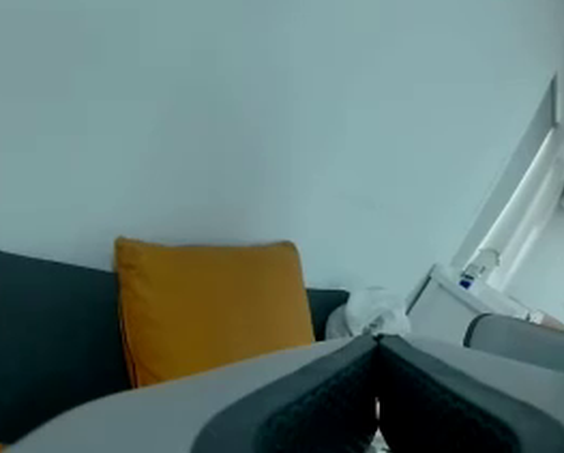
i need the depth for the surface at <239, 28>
I'd say 45.8cm.
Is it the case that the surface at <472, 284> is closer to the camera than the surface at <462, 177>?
No
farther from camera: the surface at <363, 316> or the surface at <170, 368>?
The surface at <363, 316> is farther.
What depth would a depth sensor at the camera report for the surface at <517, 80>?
I'd say 108.1cm.
